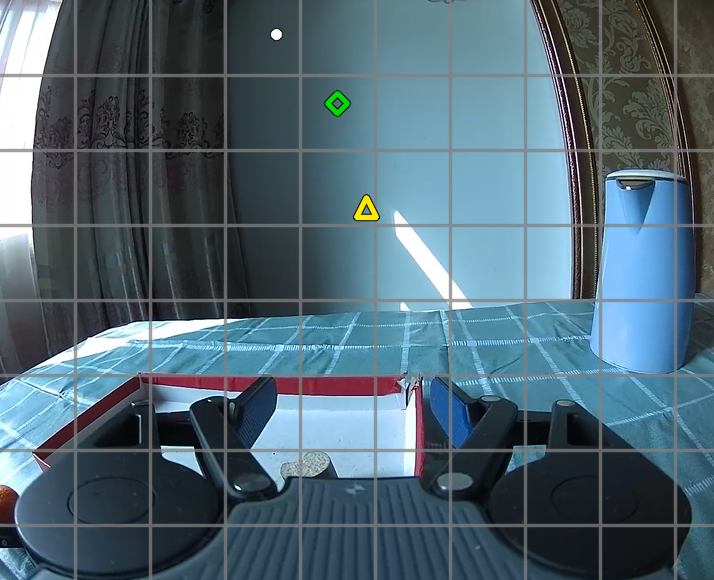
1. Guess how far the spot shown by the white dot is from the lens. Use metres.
The depth of the spot shown by the white dot is 1.103 m.
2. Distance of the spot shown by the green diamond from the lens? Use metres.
The range from the camera to the spot shown by the green diamond is 1.082 m.
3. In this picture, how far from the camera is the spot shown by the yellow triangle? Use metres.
As far as I can tell, the spot shown by the yellow triangle is 1.124 m from the camera.
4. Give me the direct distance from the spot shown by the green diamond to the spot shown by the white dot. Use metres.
distance from the spot shown by the green diamond to the spot shown by the white dot is roughly 0.473 m
